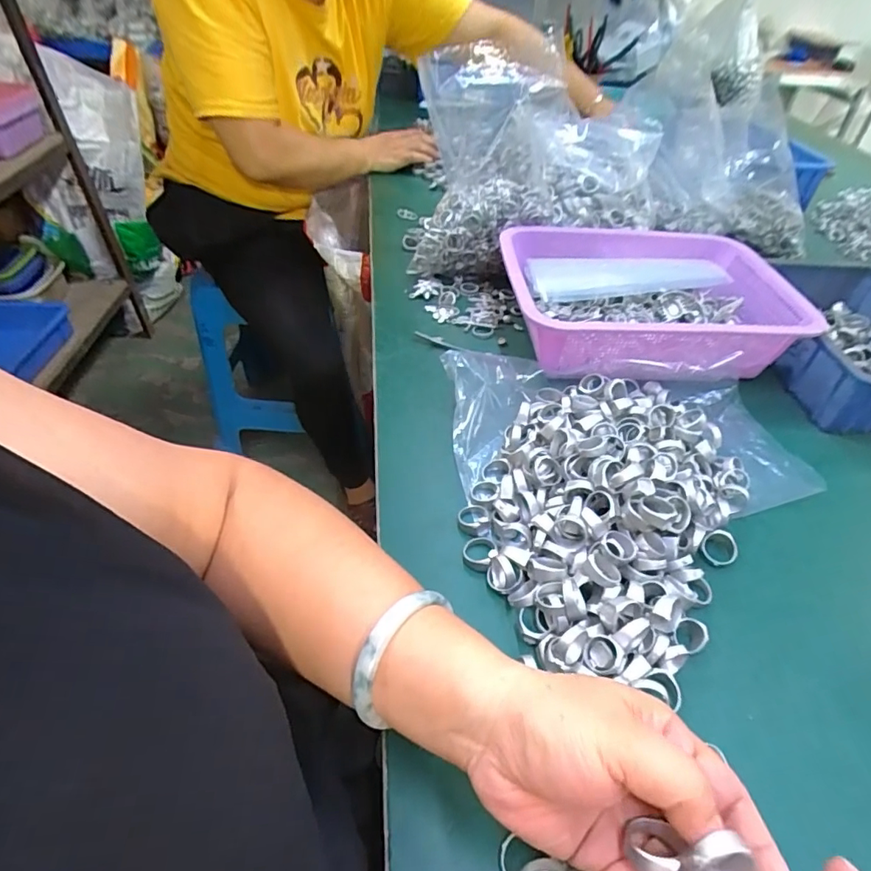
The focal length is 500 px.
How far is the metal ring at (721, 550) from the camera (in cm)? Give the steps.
Endpoints: (699, 550), (738, 549)
Physical size ~ 3.0 cm
Size in the image = sqrt((738 - 699)**2 + (550 - 549)**2) = 39 px
Distance = focal length * physical size / size in the image = 500 * 3.0 / 39 = 38.5 cm
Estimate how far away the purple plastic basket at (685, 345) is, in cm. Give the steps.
Endpoints: (517, 301), (821, 314)
Physical size ~ 34.0 cm
Size in the image = sqrt((821 - 517)**2 + (314 - 301)**2) = 304 px
Distance = focal length * physical size / size in the image = 500 * 34.0 / 304 = 55.9 cm
